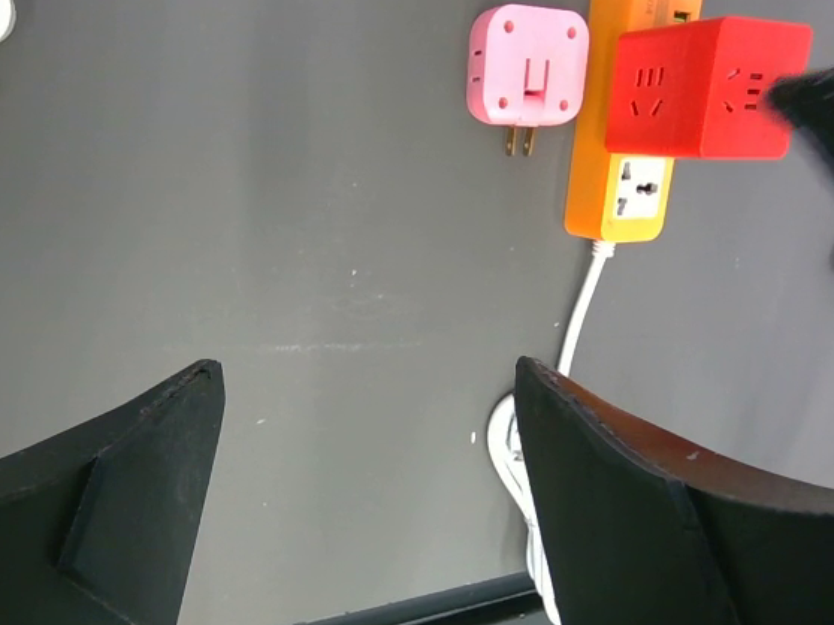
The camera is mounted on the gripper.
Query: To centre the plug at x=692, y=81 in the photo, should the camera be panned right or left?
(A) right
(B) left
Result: (A)
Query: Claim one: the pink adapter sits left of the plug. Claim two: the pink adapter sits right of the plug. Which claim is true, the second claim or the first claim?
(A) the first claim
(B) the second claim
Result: (A)
